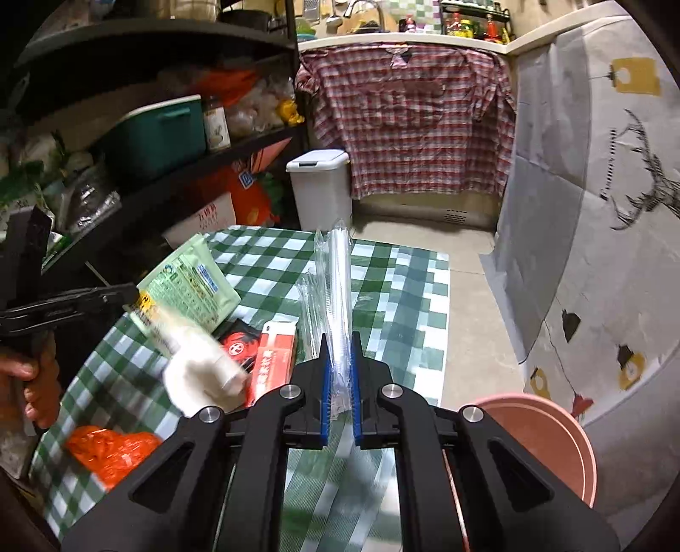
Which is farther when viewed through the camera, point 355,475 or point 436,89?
point 436,89

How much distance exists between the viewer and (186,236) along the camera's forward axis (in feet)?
1.75

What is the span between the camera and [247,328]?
300mm

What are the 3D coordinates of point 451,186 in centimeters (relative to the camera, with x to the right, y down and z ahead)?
(42.9, -35.2, 89.2)

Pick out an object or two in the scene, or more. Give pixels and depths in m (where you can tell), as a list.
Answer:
- white lidded bin (321, 187): 0.857 m
- plaid shirt (412, 119): 0.807 m
- red box (274, 357): 0.235 m
- clear plastic wrapper (336, 289)
- pink bucket (548, 442)

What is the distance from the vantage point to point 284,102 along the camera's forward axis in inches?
33.49

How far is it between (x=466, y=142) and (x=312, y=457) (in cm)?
101.5

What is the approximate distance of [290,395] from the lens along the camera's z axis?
2.94 inches

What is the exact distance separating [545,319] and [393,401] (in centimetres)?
57.5

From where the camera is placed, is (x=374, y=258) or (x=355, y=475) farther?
(x=374, y=258)

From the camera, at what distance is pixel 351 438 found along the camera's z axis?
7.56 inches

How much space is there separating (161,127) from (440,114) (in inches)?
34.58

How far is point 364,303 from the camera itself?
0.32m

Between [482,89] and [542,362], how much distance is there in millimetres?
854

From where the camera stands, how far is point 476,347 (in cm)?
60.4

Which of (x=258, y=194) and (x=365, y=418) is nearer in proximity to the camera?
(x=365, y=418)

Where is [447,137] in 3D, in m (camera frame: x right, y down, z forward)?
(0.397, -0.521, 0.806)

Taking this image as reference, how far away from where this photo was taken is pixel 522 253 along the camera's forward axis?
0.61m
